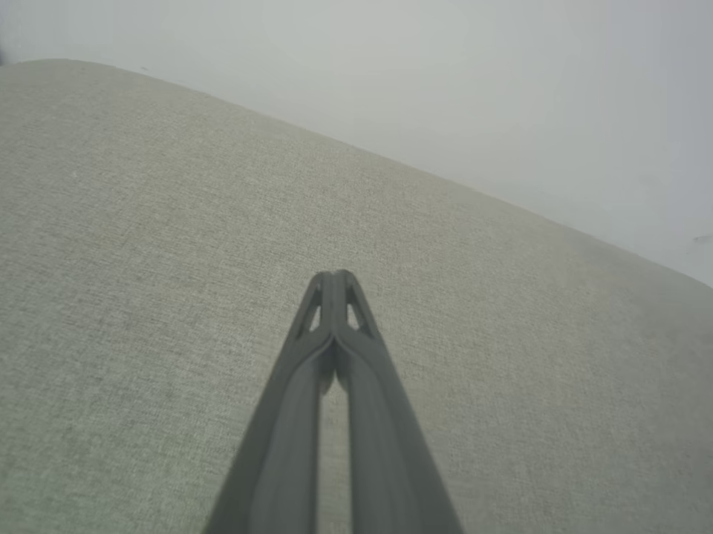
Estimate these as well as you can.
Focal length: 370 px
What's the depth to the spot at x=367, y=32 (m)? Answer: ~0.548 meters
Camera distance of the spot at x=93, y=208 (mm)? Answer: ~229 millimeters
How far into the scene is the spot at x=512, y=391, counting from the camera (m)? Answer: ~0.241 meters
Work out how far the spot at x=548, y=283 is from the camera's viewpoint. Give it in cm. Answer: ~35.3 centimeters
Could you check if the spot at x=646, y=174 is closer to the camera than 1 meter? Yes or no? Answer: yes
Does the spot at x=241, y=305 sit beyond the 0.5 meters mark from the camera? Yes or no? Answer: no
